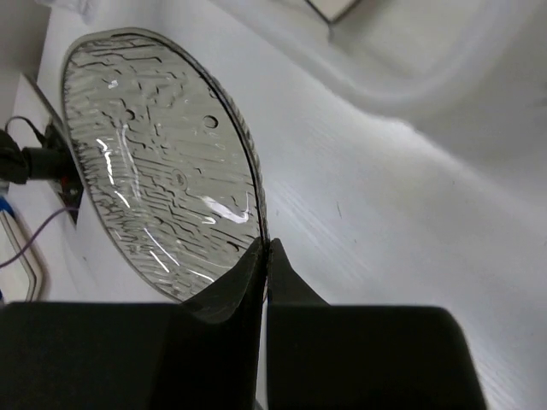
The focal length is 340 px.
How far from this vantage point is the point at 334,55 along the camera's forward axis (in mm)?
312

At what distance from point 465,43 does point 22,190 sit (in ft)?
3.108

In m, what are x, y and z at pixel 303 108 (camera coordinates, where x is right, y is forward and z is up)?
(0.023, 0.335, 0.093)

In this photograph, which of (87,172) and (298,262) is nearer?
(87,172)

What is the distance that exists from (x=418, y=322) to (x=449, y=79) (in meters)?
0.273

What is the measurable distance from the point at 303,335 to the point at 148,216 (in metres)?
0.165

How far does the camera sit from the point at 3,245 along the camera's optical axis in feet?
2.571

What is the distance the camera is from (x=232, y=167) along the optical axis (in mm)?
143

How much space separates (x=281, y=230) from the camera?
359mm

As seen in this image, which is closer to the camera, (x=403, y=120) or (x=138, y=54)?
(x=138, y=54)

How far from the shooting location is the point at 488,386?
0.827 ft

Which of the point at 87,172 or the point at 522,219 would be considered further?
the point at 522,219

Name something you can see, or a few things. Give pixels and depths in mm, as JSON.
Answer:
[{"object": "saucer", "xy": [162, 162], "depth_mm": 158}]

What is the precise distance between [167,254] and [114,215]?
0.124ft

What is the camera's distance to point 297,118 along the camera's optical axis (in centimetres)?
34.0

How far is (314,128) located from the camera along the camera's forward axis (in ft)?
1.078

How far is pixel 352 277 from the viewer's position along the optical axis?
314mm

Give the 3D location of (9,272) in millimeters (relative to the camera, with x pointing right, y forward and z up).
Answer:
(-629, 769, -161)
